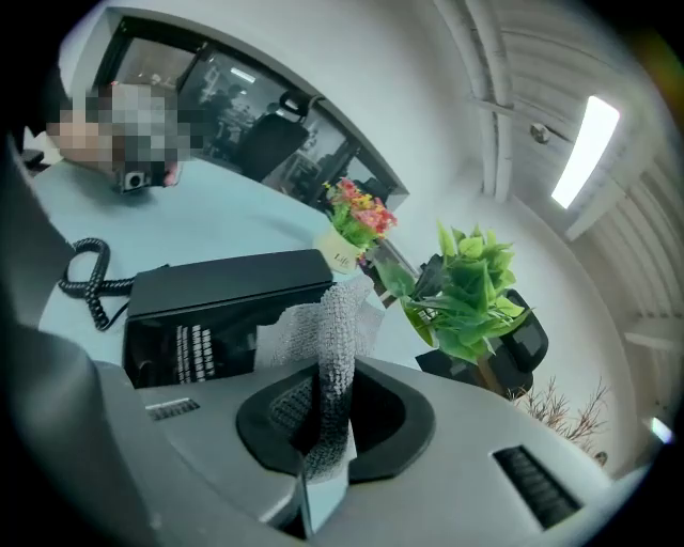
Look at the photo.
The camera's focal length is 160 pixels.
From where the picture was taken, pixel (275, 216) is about 40.5 cm away.
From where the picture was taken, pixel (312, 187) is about 211.5 cm away.
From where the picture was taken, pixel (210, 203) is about 26.3 cm away.
